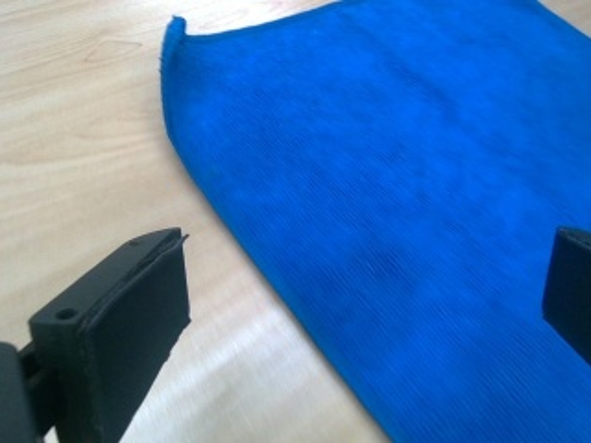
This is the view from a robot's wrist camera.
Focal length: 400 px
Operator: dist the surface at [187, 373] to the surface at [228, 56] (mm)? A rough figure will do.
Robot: Just about 174 mm.
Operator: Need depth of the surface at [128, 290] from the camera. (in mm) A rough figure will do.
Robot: Around 72 mm.
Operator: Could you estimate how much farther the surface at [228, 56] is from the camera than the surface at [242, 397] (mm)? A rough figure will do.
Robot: It's 92 mm farther away.
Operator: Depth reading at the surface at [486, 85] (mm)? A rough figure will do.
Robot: That's 243 mm.
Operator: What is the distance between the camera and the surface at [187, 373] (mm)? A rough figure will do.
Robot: I'd say 144 mm.
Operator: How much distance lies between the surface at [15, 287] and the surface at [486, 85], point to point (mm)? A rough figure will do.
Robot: Roughly 264 mm.
